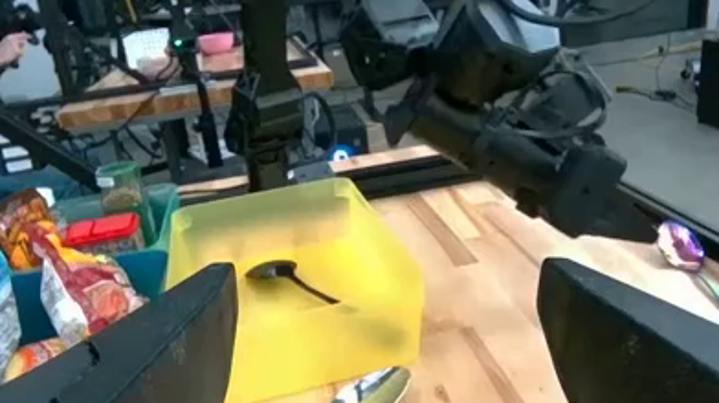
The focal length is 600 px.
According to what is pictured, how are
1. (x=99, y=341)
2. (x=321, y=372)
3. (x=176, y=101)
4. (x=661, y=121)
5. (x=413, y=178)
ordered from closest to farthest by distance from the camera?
(x=99, y=341) < (x=321, y=372) < (x=413, y=178) < (x=176, y=101) < (x=661, y=121)

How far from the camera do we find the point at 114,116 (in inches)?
61.41

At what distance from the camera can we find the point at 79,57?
2.003 metres

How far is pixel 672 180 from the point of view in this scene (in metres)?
3.021

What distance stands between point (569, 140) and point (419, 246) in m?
0.223

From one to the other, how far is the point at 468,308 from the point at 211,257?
0.273 metres

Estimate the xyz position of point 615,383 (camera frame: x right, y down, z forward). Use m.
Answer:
(0.039, 0.028, 0.093)

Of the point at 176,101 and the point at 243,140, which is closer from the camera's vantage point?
the point at 243,140

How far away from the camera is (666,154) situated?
3343mm

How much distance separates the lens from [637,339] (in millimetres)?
84

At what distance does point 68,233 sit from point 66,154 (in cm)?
16.9

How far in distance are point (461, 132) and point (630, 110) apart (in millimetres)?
4089

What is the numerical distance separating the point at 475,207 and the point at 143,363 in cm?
65.0

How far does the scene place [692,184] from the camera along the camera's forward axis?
2.953m

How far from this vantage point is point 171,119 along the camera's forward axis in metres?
1.598

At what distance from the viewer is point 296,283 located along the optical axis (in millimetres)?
578

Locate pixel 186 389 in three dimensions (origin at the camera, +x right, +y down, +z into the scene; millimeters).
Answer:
(-24, 26, 83)

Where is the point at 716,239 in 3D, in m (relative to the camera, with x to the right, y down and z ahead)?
(0.315, 0.033, 0.538)

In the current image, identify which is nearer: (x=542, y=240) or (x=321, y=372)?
(x=321, y=372)

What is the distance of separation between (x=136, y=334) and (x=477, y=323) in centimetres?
43.5

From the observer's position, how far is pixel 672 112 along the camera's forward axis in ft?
12.955

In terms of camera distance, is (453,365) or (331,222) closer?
(453,365)

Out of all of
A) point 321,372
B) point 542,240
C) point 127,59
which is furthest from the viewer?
point 127,59
